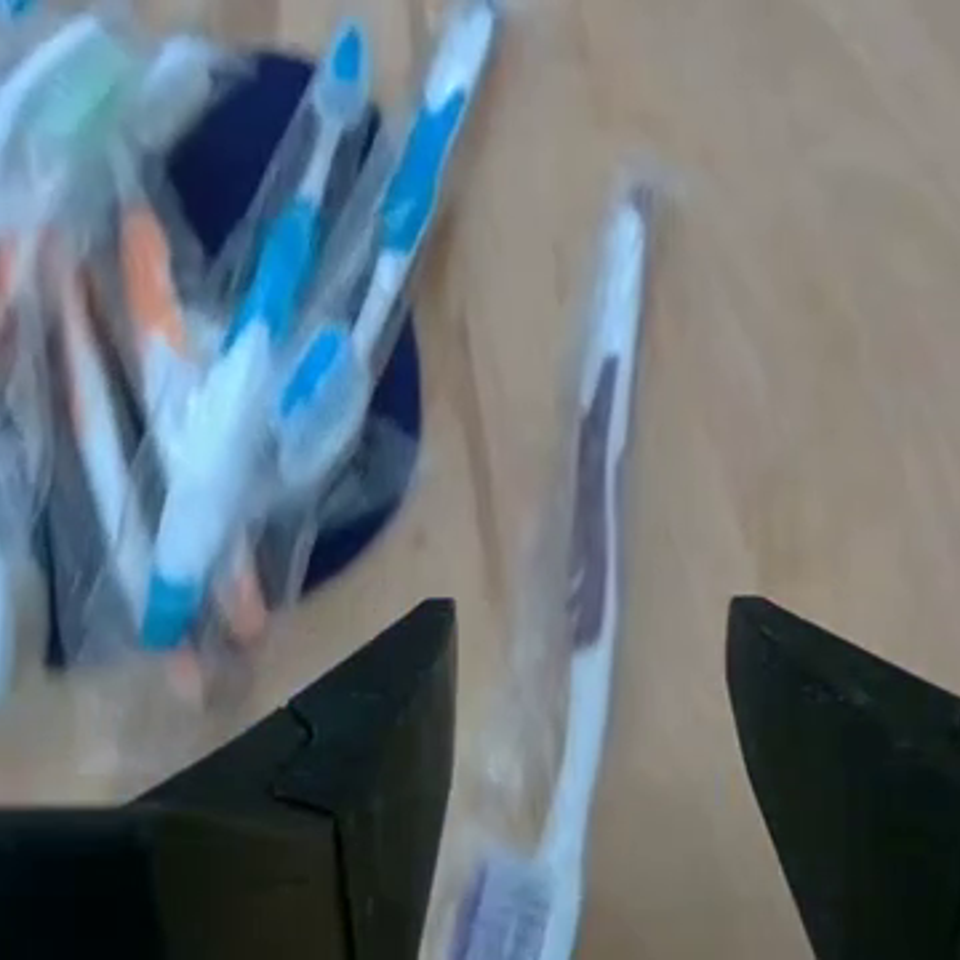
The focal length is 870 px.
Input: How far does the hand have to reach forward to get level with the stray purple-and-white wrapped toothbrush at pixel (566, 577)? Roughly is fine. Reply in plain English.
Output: Looking down the gripper's axis, the fingertips are behind the stray purple-and-white wrapped toothbrush at pixel (566, 577) by 5cm.
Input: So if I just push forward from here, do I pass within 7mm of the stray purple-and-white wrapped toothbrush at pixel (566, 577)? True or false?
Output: false
